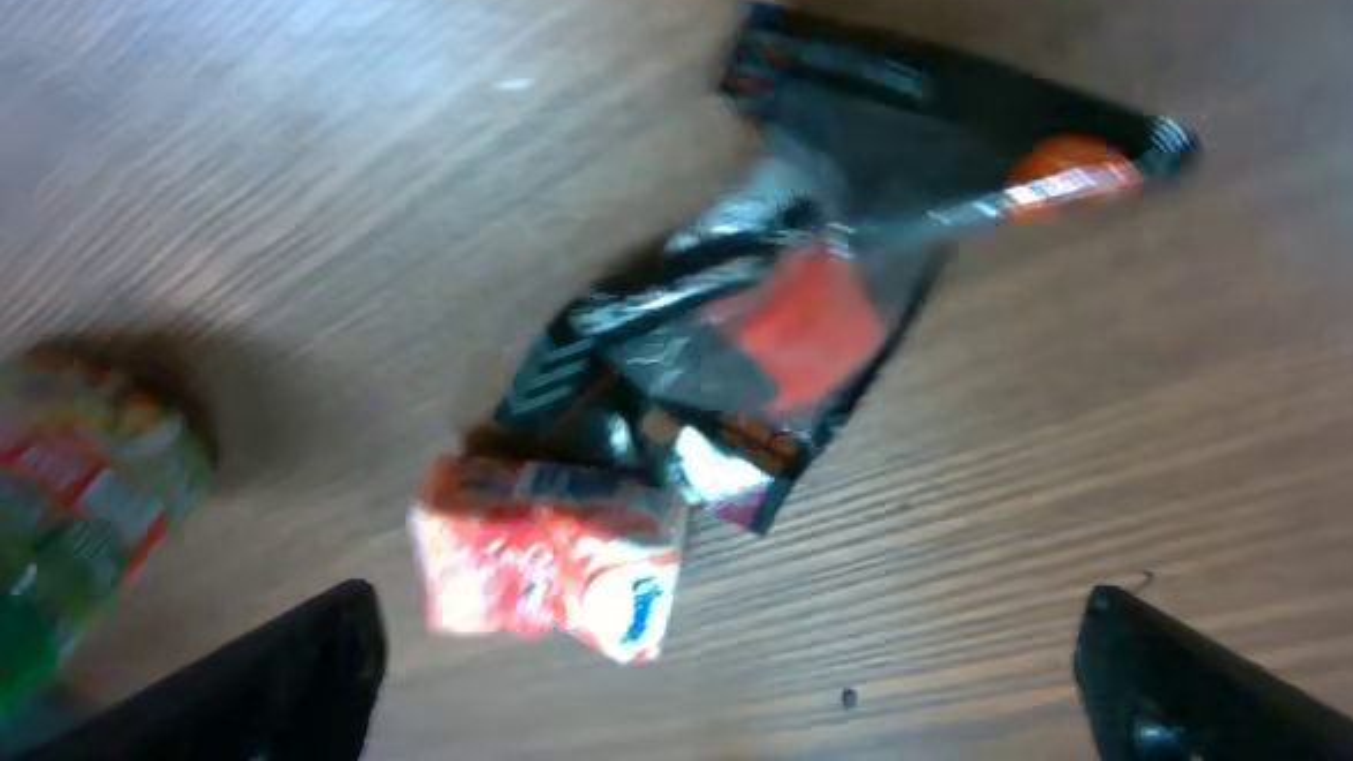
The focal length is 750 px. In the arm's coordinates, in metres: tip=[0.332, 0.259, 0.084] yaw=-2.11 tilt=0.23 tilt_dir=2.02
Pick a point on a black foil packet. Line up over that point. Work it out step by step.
Black foil packet: at (699, 370)
Going straight down, the gripper lands at: (776, 312)
Gap right in the image ≈ -0.018 m
Gap up in the image ≈ -0.017 m
Image right, in the arm's axes = (cos(yaw), sin(yaw)) = (cos(-2.11), sin(-2.11)) = (-0.513, -0.858)
Image up, in the arm's axes = (-sin(yaw), cos(yaw)) = (0.858, -0.513)
Move = gap right × image right + gap up × image up = -0.018 × (-0.513, -0.858) + (-0.017) × (0.858, -0.513) = (-0.005, 0.024) m
Goal = tip + move = (0.332, 0.259) + (-0.005, 0.024) = (0.327, 0.283) m
Length of the move = √((-0.005)² + 0.024²) = 0.025 m
Lined up before the move (within 0.02 m)? 0.025 ≥ 0.02, so no
